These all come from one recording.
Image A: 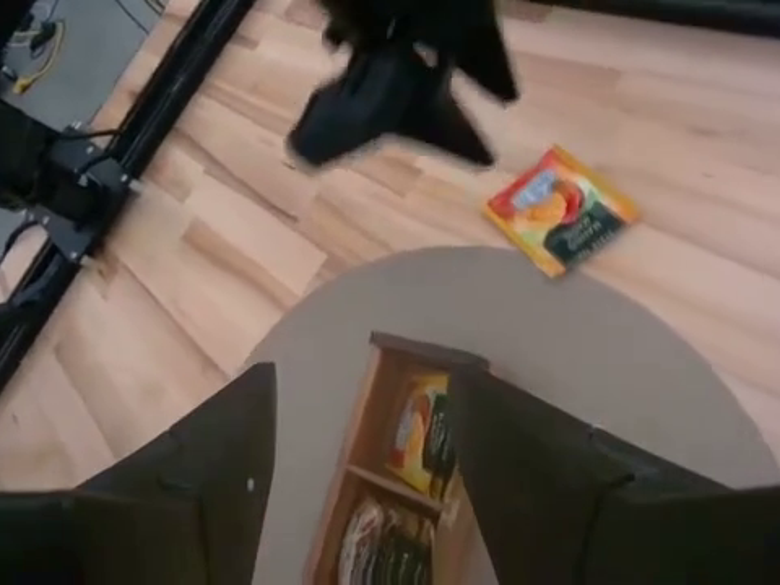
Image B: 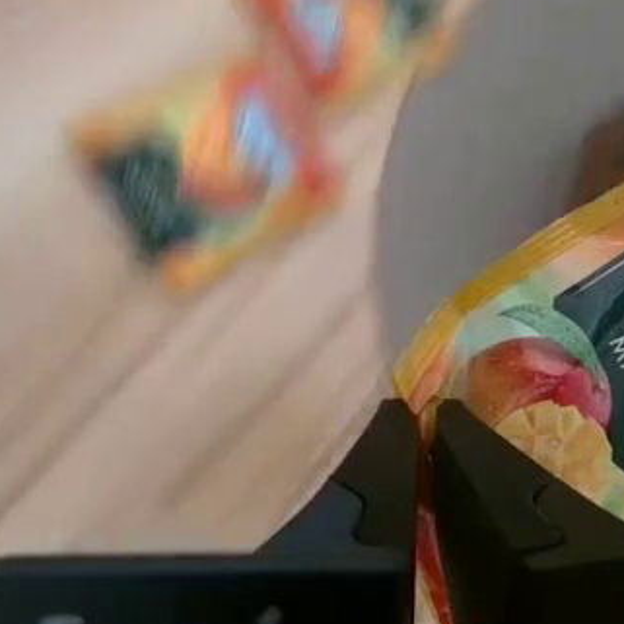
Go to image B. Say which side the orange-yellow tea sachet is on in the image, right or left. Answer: left
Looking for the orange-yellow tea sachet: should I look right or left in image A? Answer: right
